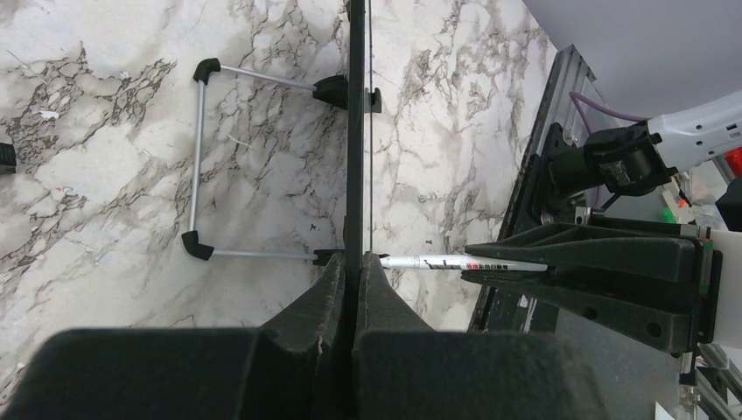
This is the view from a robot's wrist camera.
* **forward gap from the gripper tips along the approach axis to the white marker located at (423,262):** 5.7 cm
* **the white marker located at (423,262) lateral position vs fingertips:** Right: 4.0 cm
